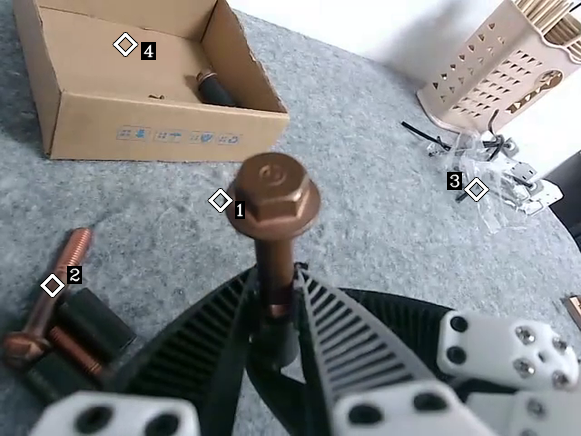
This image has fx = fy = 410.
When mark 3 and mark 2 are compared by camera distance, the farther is mark 3.
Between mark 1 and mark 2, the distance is 12.0 centimeters.
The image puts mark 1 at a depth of 28.4 centimeters.
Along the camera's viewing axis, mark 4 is 32.5 centimeters out.
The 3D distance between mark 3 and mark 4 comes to 39.3 centimeters.
